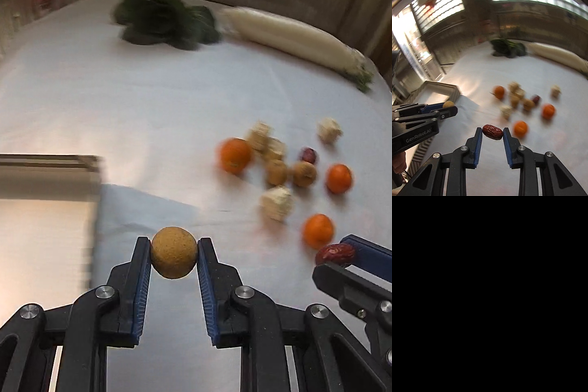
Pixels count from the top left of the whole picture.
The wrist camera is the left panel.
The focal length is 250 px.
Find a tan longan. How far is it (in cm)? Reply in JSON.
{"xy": [174, 253], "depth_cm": 10.7}
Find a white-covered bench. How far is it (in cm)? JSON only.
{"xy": [134, 104], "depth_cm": 26.2}
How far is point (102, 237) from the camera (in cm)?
18.8
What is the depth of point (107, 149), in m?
0.229
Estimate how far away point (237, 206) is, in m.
0.215
